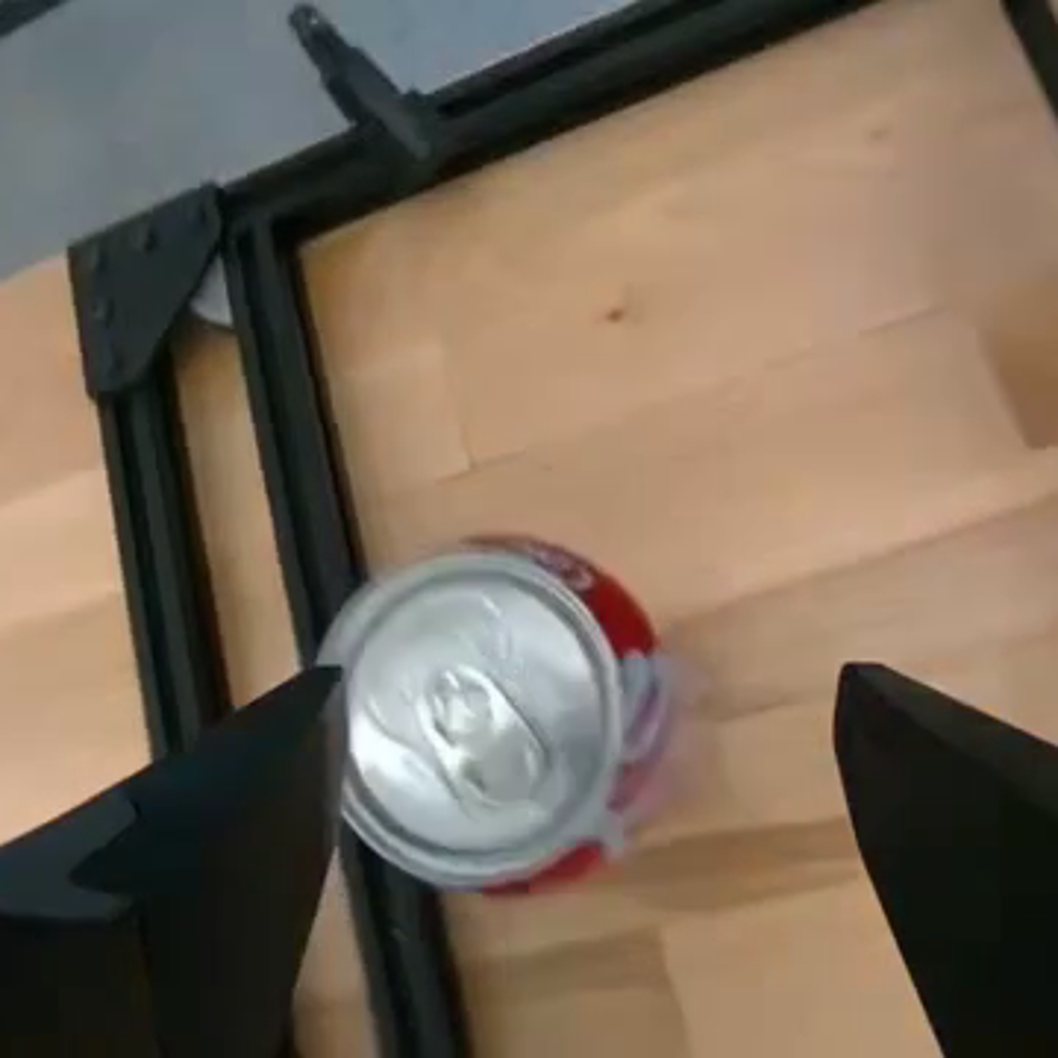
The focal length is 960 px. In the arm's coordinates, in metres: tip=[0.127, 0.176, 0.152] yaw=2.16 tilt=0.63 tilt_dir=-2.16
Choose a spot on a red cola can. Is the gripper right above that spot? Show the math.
Red cola can: pixel (489, 721)
Spot straight below the gripper: (641, 723)
Error right in the picture ≈ -0.025 m
Error up in the picture ≈ 0.000 m
Picture right, in the arm's axes = (cos(yaw), sin(yaw)) = (cos(2.16), sin(2.16)) = (-0.556, 0.831)
Picture up, in the arm's axes = (-sin(yaw), cos(yaw)) = (-0.831, -0.556)
Move = error right × picture right + error up × picture up = -0.025 × (-0.556, 0.831) + 0.000 × (-0.831, -0.556) = (0.014, -0.021) m
Target = tip + move = (0.127, 0.176) + (0.014, -0.021) = (0.141, 0.155) m
Distance to move = √(0.014² + (-0.021)²) = 0.025 m
Lined up (within 0.02 m)? 0.025 ≥ 0.02, so no
